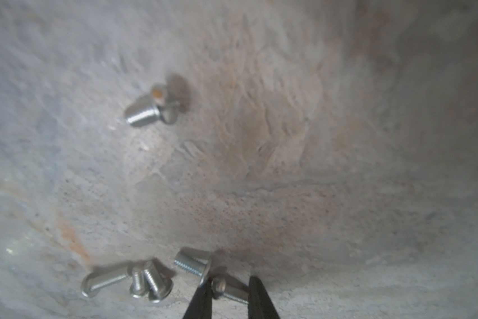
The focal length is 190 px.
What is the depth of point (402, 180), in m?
0.064
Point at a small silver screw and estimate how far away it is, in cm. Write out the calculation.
Pixel: (95, 282)
Edges: (80, 291), (127, 266)
Size in pixels = sqrt((127 - 80)**2 + (291 - 266)**2) = 53 px
Real size ~ 2.3 cm
Distance = focal length * real size / size in pixels = 190 * 2.3 / 53 = 8.2 cm
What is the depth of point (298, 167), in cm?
6.2
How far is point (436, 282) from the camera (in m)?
0.093
